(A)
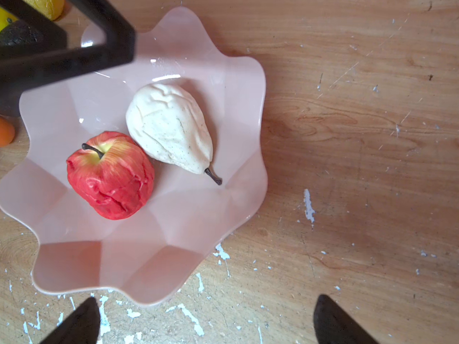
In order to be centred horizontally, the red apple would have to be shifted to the right.
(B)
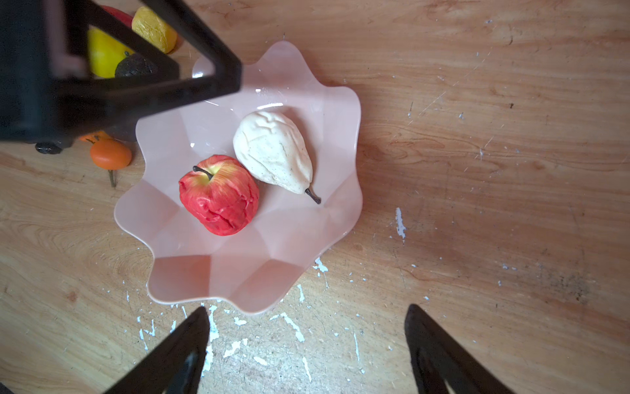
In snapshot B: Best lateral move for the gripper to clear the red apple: right.
